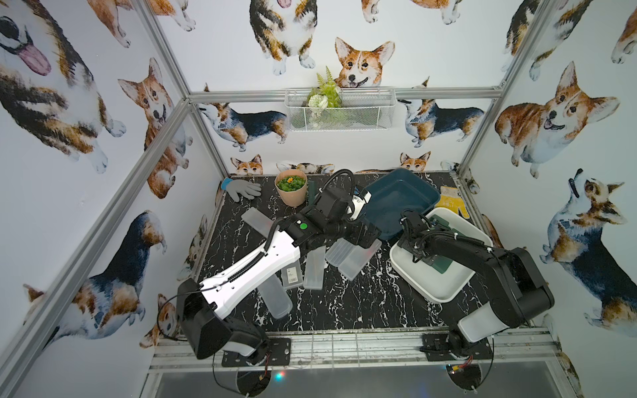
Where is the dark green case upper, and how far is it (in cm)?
(313, 180), 122.1 cm
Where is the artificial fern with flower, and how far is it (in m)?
(323, 101), 0.832 m
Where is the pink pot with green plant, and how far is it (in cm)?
(291, 184), 103.3 cm
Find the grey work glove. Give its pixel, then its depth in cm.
(236, 187), 118.6 cm
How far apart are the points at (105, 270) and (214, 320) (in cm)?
40.4
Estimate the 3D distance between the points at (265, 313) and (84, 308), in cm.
45.3
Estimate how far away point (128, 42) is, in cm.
68.8
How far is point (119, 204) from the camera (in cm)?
60.1
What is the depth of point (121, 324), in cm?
63.6
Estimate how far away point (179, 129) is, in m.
0.859
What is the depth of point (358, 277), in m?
0.901
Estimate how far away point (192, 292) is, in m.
0.417
